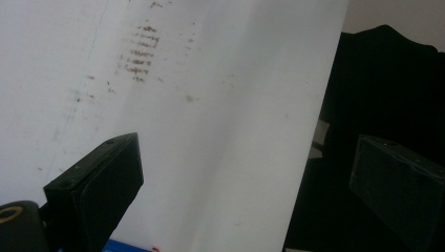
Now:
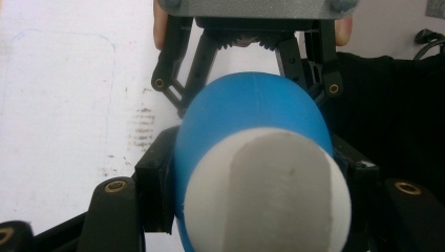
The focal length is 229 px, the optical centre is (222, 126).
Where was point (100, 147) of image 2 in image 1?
[79, 63]
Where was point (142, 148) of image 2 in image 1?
[134, 75]
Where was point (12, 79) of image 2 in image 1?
out of view
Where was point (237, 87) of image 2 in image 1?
moved
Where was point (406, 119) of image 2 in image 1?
out of view
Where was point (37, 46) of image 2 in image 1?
out of view
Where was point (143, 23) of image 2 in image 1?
out of view
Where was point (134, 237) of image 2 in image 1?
on the gripper
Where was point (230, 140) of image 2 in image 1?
moved
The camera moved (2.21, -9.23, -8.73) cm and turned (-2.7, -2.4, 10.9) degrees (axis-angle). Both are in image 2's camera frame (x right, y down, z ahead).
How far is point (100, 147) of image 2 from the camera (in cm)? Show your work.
In image 1: (79, 63)
Lens distortion: small
Without the rotation = (79, 63) rotated by (2.7, 2.4, -10.9) degrees = (80, 80)
Shift in y = 80 − 147 = -67 px
Pixels from centre = 80 − 126 = -46 px
Depth = (focal length × move down − pixels from centre × move ahead) / shift = (229 × (-9.23) − (-46) × (-8.73)) / (-67) = (-2113.67 − 401.58) / (-67) = -2515.25 / (-67) = 37.5 cm
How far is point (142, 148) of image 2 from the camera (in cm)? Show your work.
In image 1: (134, 75)
Lens distortion: small
Without the rotation = (134, 75) rotated by (2.7, 2.4, -10.9) degrees = (135, 81)
Shift in y = 81 − 148 = -67 px
Pixels from centre = 81 − 126 = -45 px
Depth = (focal length × move down − pixels from centre × move ahead) / shift = (229 × (-9.23) − (-45) × (-8.73)) / (-67) = (-2113.67 − 392.85) / (-67) = -2506.52 / (-67) = 37.4 cm
